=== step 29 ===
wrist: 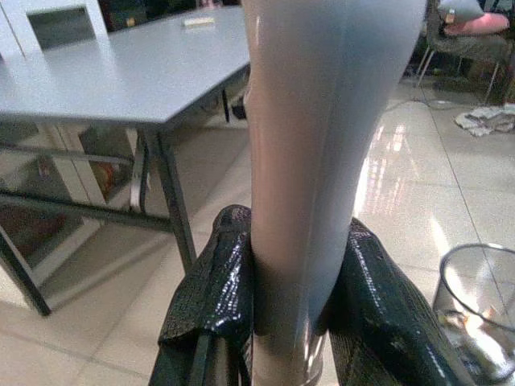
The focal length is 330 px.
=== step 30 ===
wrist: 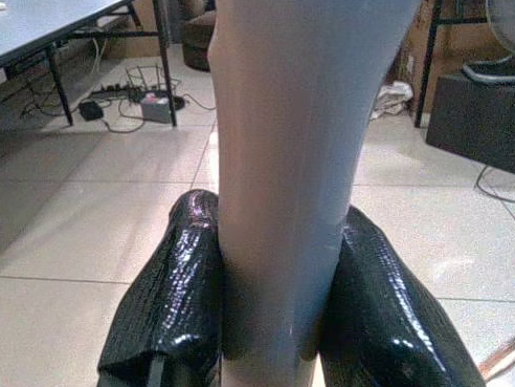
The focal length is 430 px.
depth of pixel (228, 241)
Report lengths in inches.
2.6 in
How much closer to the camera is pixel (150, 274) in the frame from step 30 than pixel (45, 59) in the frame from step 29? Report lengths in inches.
28.5 in
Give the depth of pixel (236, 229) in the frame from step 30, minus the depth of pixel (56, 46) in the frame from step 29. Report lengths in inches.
-34.9 in
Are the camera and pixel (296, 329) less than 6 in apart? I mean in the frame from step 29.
yes
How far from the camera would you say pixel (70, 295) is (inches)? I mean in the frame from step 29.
38.9 in
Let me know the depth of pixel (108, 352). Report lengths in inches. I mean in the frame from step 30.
2.3 in
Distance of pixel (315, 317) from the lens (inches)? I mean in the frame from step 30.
2.9 in
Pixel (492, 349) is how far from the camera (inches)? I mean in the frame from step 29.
26.8 in
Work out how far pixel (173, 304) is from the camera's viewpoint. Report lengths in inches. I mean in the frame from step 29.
2.4 in
